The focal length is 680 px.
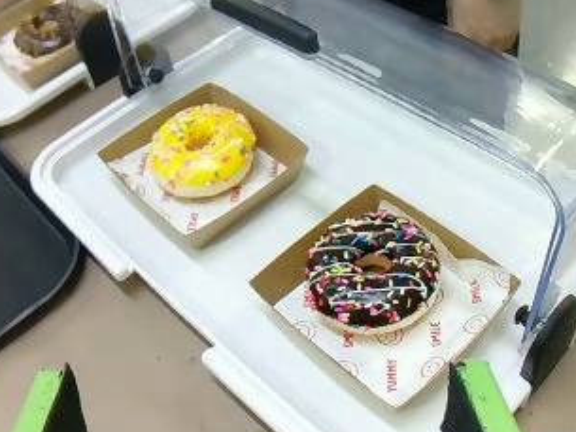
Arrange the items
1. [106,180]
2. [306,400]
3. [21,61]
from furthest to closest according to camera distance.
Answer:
[21,61], [106,180], [306,400]

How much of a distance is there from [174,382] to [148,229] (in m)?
0.14

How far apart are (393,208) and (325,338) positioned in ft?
0.38

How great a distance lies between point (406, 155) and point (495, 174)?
0.257 feet

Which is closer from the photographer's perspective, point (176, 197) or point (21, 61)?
point (176, 197)

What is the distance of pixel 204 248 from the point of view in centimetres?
54.0

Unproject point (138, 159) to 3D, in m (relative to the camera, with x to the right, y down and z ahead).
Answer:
(-0.134, -0.050, 0.602)

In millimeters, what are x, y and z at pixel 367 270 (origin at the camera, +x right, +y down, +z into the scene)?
(54, 38, 462)

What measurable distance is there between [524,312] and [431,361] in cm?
6.8

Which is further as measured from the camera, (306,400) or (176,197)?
(176,197)

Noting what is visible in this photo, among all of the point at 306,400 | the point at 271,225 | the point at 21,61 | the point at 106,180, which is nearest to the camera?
the point at 306,400

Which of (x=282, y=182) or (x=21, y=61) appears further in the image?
(x=21, y=61)

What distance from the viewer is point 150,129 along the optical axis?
2.010 ft

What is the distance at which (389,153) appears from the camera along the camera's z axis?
22.88 inches

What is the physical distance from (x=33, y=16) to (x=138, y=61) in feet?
0.76

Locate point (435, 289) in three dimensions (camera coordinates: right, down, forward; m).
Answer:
(0.100, 0.051, 0.455)

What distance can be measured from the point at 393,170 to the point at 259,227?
0.12 m

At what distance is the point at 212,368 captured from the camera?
1.460ft

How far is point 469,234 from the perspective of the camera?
1.675ft

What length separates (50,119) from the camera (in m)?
0.68

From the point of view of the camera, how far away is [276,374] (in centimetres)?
45.9

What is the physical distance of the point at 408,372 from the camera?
43.3cm

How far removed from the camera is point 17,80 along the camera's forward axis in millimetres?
719
